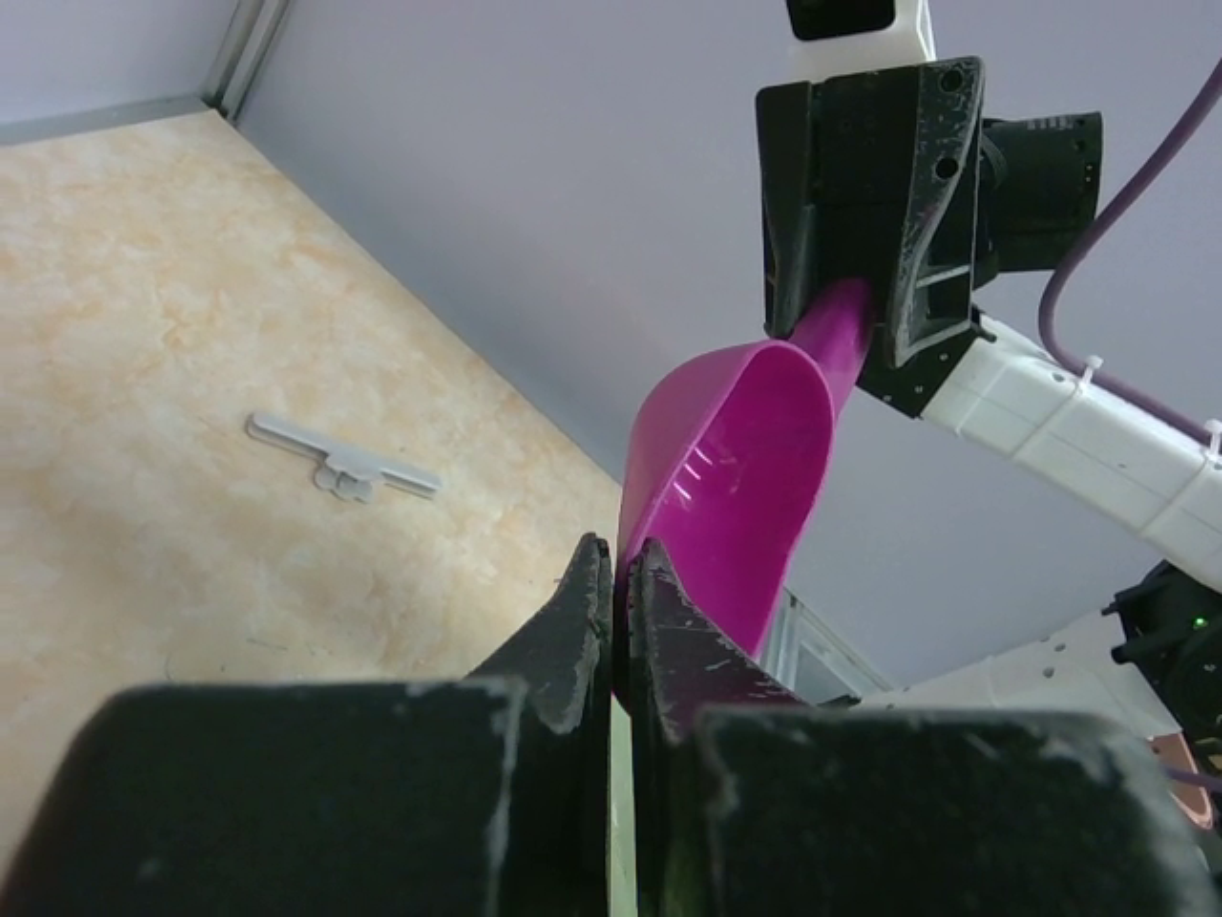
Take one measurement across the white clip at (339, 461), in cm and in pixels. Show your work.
Physical size ≈ 3.6 cm
Opposite edges: (330, 490), (346, 445)
Size in the image = √((346 - 330)² + (490 - 445)²) = 48 px
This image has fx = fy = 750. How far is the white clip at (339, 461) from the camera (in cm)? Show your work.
Depth = focal length × physical size / size in the image = 750 × 3.6 / 48 = 56.2 cm
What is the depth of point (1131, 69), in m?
0.542
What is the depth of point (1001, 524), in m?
0.756
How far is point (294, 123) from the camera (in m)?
0.734
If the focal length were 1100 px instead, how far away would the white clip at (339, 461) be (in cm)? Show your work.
Depth = focal length × physical size / size in the image = 1100 × 3.6 / 48 = 82.5 cm
